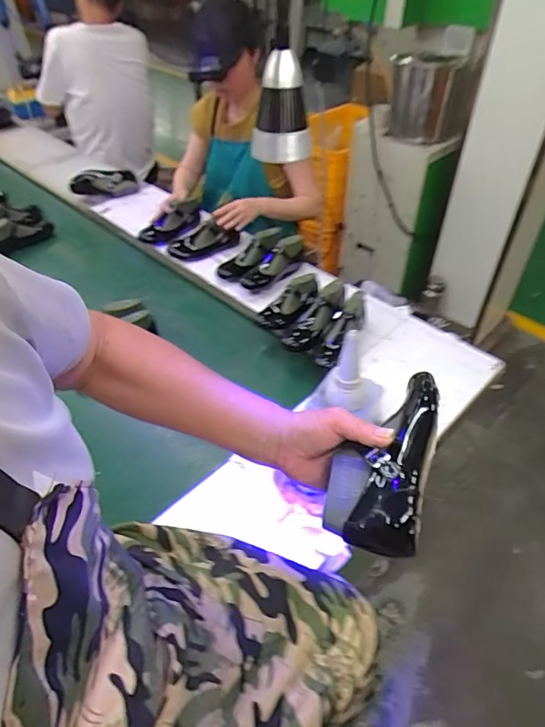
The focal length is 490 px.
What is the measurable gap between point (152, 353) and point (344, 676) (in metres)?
0.441

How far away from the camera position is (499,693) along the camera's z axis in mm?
1276

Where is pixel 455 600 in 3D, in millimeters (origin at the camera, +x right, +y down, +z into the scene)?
(533, 692, 1423)

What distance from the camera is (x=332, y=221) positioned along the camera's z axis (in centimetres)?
232.0

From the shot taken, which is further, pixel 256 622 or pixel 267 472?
pixel 267 472

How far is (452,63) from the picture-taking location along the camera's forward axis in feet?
5.663

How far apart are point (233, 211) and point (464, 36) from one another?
1.145 metres

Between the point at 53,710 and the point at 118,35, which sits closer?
the point at 53,710

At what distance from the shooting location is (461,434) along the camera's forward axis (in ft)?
5.913

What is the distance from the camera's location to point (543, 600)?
4.671 feet

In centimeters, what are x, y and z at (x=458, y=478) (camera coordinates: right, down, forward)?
(64.8, 40.0, 169.6)

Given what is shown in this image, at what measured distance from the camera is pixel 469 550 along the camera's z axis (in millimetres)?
1519

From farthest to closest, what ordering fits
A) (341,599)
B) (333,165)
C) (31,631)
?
(333,165)
(341,599)
(31,631)

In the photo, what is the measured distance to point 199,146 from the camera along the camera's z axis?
170.9 centimetres

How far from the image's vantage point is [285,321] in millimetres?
1150

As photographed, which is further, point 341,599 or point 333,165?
point 333,165

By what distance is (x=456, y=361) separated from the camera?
41.38 inches

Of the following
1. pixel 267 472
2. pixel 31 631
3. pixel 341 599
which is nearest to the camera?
pixel 31 631

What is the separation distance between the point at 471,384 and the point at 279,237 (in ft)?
2.090

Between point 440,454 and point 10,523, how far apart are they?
5.480 ft

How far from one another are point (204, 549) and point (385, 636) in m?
0.947

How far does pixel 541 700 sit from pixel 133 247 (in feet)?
5.700

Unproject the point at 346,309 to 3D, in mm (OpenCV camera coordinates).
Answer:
(165, -121, 1089)
